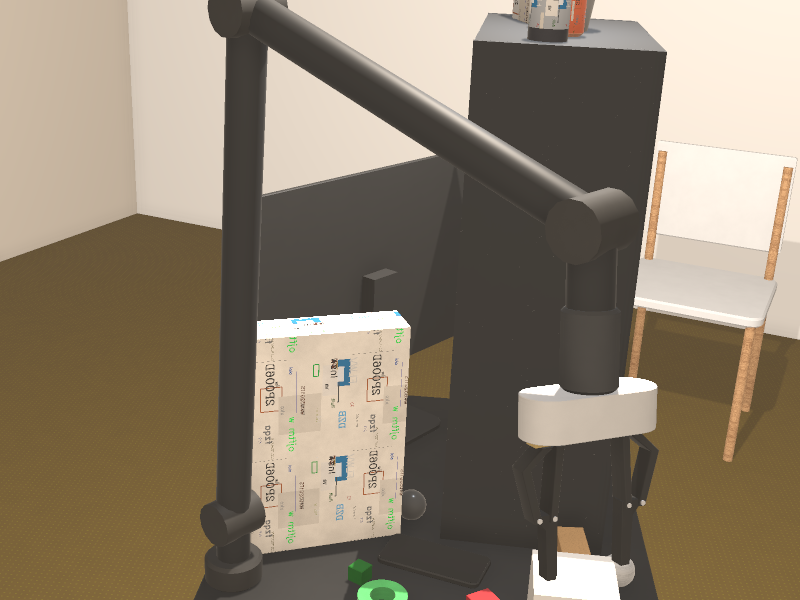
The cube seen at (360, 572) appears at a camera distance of 1.3 m.
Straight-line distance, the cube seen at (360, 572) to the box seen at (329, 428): 0.2 m.
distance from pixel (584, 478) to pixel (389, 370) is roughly 0.3 m
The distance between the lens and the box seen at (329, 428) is 1.3 m.
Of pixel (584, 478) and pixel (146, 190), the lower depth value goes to pixel (584, 478).
